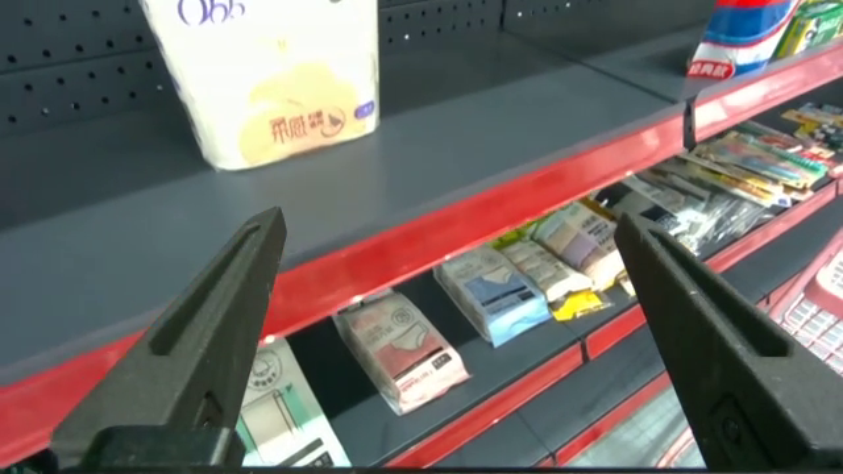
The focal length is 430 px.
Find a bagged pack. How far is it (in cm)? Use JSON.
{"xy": [270, 59], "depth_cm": 32.1}
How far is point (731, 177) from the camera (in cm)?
99.3
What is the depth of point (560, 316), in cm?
75.8
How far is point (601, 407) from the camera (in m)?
1.04
